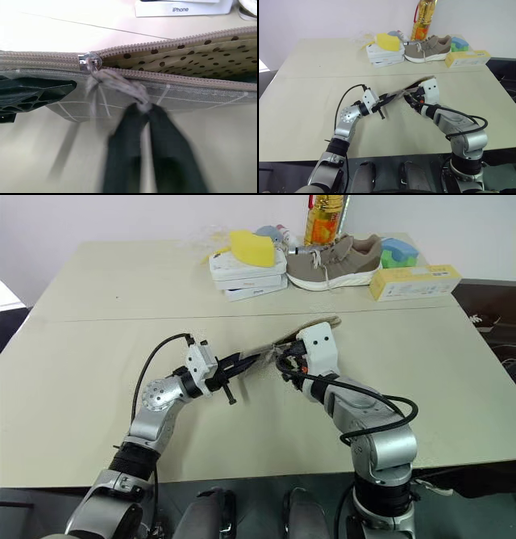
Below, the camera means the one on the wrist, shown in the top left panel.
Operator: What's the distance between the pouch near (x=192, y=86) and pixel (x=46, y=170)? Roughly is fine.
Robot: approx. 6 in
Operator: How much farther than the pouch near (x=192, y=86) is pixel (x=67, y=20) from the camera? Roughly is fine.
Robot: approx. 10 in
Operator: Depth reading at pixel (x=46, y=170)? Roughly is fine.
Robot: approx. 6 in
